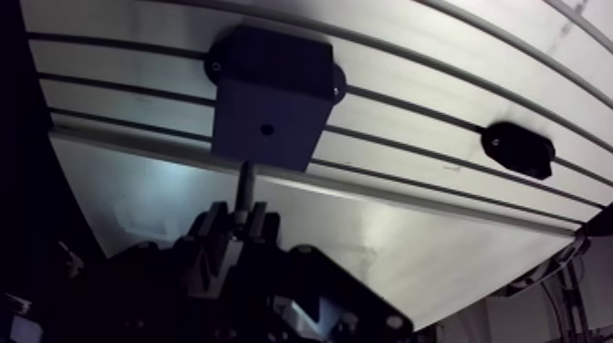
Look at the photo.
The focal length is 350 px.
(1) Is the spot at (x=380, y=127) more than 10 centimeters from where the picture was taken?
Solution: yes
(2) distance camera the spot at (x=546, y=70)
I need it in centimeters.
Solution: 24.7 centimeters
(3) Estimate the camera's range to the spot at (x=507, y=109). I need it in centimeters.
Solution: 29.0 centimeters
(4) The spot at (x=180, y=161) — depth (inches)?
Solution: 14.1 inches
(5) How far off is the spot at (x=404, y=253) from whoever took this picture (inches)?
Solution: 19.8 inches
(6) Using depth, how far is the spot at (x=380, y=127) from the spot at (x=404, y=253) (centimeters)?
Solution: 25.1 centimeters
